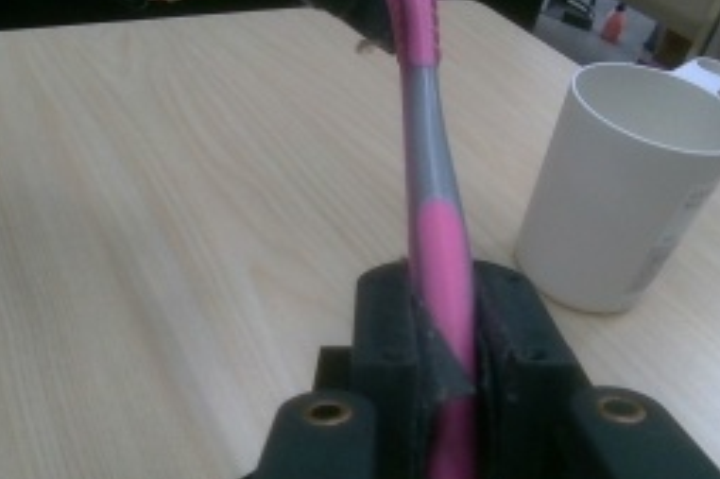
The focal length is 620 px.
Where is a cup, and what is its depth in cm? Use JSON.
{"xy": [664, 171], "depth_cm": 23.8}
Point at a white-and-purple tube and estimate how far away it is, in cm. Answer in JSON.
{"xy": [437, 265], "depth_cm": 8.2}
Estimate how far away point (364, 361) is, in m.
0.069
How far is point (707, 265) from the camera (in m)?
0.347
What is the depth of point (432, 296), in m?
0.081
